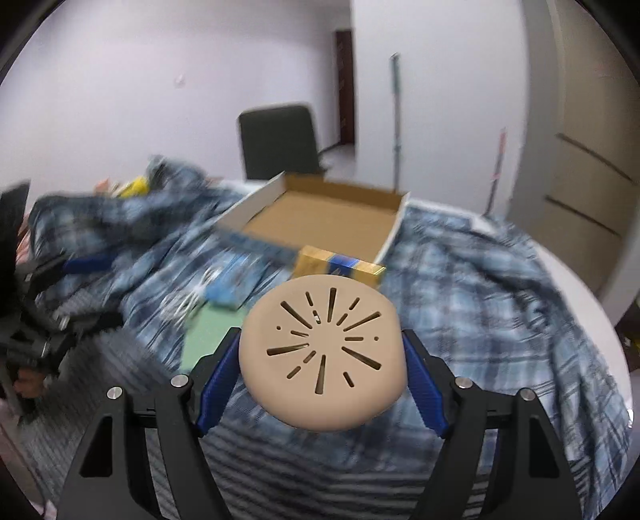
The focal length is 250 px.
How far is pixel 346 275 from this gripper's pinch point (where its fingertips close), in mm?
115

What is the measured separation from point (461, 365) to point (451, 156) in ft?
4.297

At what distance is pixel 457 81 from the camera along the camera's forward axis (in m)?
0.837

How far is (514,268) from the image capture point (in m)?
0.232

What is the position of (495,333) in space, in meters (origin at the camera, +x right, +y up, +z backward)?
(0.190, -0.072, -0.208)

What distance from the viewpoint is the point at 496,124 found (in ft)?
2.838

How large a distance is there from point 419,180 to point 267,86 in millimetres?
2028

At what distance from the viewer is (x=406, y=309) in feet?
0.809

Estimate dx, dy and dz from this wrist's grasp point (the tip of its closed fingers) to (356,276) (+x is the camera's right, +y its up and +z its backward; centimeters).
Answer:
(3.5, 2.8, -10.5)

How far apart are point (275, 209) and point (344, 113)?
160.09 inches

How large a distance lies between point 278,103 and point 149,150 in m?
1.676

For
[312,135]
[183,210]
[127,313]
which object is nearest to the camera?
[127,313]

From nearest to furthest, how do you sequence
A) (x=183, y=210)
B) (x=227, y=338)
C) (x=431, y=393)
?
(x=431, y=393) < (x=227, y=338) < (x=183, y=210)

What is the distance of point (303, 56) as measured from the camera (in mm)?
2369

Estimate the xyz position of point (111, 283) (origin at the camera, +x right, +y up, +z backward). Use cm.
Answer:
(-32.7, -2.6, -28.4)

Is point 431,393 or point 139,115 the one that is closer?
point 431,393

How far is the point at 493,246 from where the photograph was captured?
0.889ft

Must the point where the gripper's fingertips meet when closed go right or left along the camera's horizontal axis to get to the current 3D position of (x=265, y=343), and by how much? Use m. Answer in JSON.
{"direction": "left", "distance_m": 0.023}

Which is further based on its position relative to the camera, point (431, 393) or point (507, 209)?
point (507, 209)

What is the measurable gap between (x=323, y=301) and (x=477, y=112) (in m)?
1.391

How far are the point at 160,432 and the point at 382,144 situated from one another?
4.904ft

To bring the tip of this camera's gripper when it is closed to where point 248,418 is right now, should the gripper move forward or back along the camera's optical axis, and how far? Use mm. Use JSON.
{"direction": "forward", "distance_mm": 27}

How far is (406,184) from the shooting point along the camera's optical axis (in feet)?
4.420

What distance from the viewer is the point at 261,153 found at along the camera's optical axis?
3.510ft

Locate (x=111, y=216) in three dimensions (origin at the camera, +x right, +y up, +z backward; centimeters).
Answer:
(-32.4, 8.0, -27.6)

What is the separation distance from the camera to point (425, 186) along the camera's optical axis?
1299mm

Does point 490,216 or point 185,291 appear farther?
point 490,216
